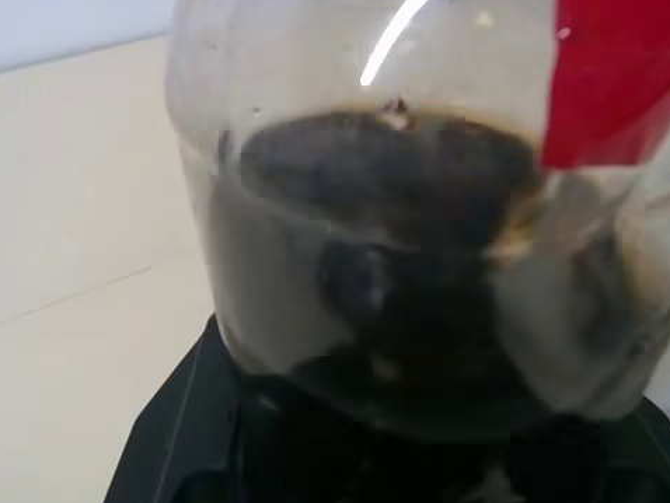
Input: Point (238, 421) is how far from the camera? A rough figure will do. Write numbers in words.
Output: Seven centimetres.
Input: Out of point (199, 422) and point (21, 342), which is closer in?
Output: Point (199, 422).
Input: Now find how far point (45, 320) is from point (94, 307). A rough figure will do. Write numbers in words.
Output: Two centimetres.
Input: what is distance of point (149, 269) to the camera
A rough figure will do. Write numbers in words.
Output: Twenty-six centimetres.
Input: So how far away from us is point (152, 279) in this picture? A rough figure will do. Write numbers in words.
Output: Twenty-five centimetres.
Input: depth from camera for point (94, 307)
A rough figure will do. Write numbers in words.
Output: Twenty-five centimetres.
